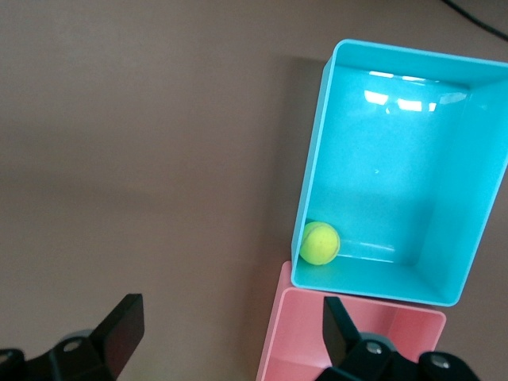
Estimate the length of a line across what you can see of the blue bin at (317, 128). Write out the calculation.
Real span ≈ 32.3 cm
Edges: (385, 298), (423, 51)
Span in pixels = √((423 - 385)² + (298 - 51)²) = 250 px
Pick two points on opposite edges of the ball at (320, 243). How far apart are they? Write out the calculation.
Real span ≈ 6.7 cm
Edges: (316, 265), (325, 222)
Span in pixels = √((325 - 316)² + (265 - 222)²) = 44 px
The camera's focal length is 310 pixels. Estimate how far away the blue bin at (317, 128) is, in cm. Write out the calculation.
Depth = focal length × real span / span in pixels = 310 × 32.3 / 250 = 40.1 cm
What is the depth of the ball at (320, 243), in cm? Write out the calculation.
Depth = focal length × real span / span in pixels = 310 × 6.7 / 44 = 47.2 cm
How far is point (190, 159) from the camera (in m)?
0.48
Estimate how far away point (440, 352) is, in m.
0.10
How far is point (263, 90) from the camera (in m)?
0.45
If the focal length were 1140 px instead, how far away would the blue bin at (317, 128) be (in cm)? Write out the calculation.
Depth = focal length × real span / span in pixels = 1140 × 32.3 / 250 = 147.3 cm
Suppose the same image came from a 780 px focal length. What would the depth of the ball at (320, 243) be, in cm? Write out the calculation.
Depth = focal length × real span / span in pixels = 780 × 6.7 / 44 = 118.8 cm
